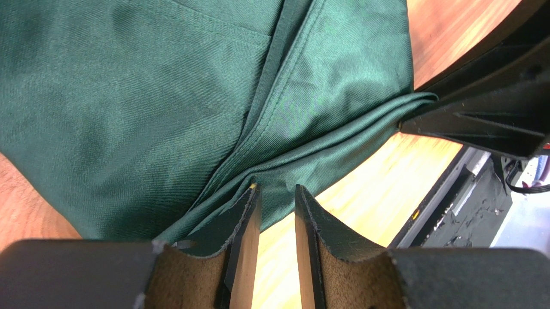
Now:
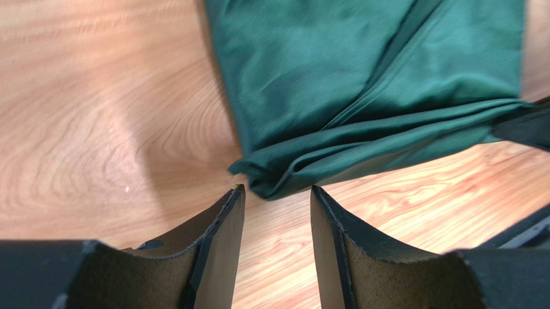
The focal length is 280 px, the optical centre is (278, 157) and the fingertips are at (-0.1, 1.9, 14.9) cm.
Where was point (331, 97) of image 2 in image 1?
[201, 151]
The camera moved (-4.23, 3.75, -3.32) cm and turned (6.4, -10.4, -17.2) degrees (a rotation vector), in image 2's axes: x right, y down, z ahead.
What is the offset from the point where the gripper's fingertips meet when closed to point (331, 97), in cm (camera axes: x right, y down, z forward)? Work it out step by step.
Match in image 1: (201, 151)
Lens distortion: small
Corrected for the turn = (201, 151) rotated by (-6.4, 10.4, 17.2) degrees = (253, 167)
Shift in x = 253 − 331 = -78 px
Pixels from centre = 253 − 278 = -25 px
Depth = (focal length × move right − pixels from centre × move ahead) / shift = (280 × (-4.23) − (-25) × (-3.32)) / (-78) = (-1184.4 − 83) / (-78) = -1267.4 / (-78) = 16.2 cm
Right of the camera = (x − centre x) × depth / focal length = (331 − 278) × 16.2 / 280 = 3.1 cm
Down from the camera = (y − centre y) × depth / focal length = (97 − 157) × 16.2 / 280 = -3.5 cm
From the fingertips = (right, down, depth) − fingertips = (3.1, -3.5, 16.2) − (-0.1, 1.9, 14.9) = (3.2, -5.4, 1.3) cm
If I closed now, would that point be between the fingertips? no
